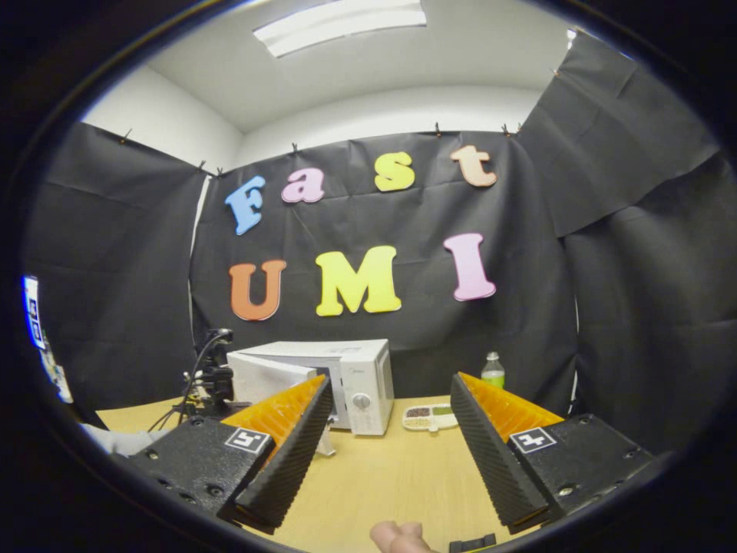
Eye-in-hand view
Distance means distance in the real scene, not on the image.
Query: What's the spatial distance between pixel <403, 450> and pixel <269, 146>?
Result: about 190.0 centimeters
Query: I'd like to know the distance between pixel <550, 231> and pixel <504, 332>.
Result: about 53.6 centimeters
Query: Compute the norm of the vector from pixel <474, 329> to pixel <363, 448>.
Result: about 62.4 centimeters
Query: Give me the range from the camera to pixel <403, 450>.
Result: about 41.5 centimeters
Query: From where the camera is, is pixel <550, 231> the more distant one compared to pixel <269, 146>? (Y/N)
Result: N
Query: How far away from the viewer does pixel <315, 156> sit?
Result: about 114.0 centimeters
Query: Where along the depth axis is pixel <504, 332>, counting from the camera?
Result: about 81.8 centimeters
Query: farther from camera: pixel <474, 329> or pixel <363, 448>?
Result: pixel <474, 329>
